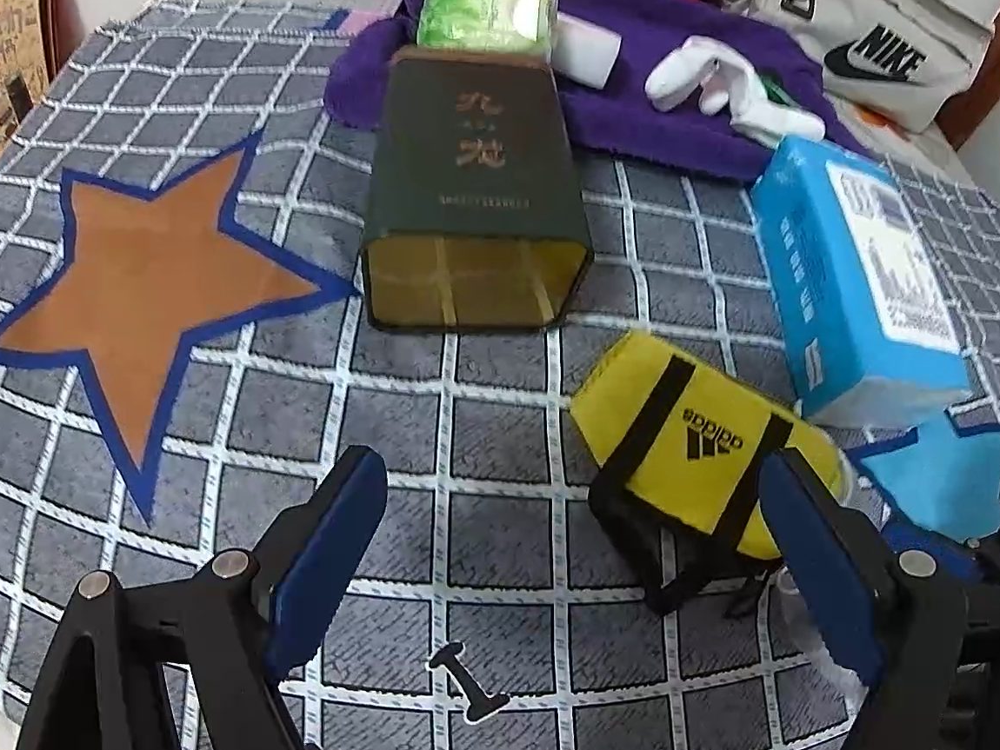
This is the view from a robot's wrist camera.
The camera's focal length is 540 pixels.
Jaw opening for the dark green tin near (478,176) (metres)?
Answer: 0.075 metres
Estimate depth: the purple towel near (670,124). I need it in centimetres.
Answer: 28.2 centimetres
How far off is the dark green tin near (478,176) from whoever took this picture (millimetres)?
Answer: 182 millimetres
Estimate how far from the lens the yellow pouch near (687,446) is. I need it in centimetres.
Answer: 19.5 centimetres
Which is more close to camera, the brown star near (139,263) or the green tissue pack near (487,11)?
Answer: The brown star
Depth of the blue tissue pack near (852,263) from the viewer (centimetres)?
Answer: 23.0 centimetres
